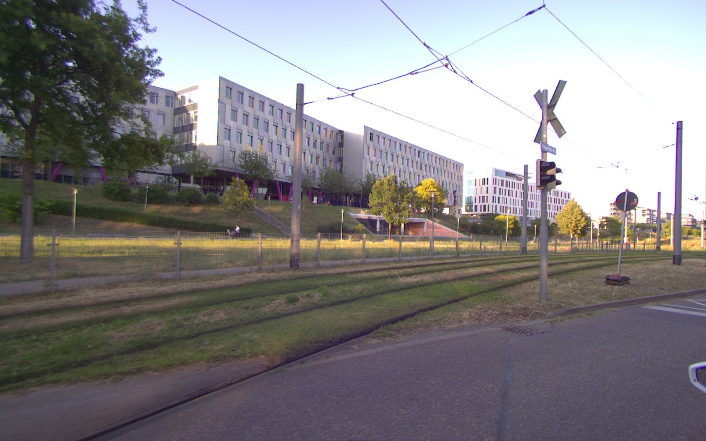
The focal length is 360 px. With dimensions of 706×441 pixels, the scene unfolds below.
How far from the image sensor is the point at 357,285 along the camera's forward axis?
8.60m

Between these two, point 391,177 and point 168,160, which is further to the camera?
point 391,177

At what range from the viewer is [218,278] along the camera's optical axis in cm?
920

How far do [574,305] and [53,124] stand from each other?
14603 millimetres

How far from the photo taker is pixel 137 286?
7.78 metres

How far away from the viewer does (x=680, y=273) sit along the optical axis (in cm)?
1445

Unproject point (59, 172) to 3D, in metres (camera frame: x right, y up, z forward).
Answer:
(-51.61, 8.56, 63.06)

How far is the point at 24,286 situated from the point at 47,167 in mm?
56352

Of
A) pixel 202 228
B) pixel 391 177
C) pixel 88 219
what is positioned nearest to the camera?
pixel 88 219

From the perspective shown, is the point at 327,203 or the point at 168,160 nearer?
the point at 168,160

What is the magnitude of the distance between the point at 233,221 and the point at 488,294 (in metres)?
48.2

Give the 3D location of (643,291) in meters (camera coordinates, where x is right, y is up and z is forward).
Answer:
(7.39, -1.70, 9.28)

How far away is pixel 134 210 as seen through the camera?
141ft

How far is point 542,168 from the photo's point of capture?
788 centimetres

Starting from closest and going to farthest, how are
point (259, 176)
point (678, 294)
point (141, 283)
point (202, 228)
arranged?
point (141, 283) → point (678, 294) → point (202, 228) → point (259, 176)

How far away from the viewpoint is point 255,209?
2311 inches

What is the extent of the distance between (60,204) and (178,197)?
1409cm

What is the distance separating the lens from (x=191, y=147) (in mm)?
62304

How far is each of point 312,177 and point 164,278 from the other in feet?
220

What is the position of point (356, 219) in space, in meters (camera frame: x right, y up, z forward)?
(0.08, 0.63, 69.08)

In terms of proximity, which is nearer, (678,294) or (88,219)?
(678,294)

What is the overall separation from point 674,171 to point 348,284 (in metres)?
21.3

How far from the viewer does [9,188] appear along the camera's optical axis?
3843cm
